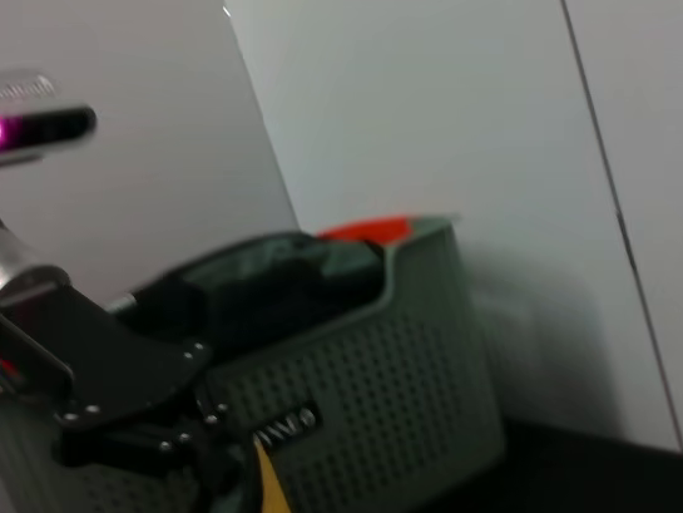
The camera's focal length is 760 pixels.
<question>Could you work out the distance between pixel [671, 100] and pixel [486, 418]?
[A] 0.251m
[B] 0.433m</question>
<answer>A</answer>
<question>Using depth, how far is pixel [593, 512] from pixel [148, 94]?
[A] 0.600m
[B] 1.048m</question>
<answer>A</answer>
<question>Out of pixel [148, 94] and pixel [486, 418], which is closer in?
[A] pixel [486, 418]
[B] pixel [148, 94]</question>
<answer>A</answer>
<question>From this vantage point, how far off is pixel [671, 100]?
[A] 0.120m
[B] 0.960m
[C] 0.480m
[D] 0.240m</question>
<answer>C</answer>
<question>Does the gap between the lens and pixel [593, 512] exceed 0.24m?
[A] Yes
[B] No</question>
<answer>A</answer>
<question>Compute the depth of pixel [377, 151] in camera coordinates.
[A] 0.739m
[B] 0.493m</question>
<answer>A</answer>
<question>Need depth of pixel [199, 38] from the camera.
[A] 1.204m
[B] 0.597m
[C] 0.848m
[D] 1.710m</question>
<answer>C</answer>
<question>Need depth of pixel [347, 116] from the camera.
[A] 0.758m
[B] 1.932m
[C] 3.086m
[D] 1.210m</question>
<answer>A</answer>
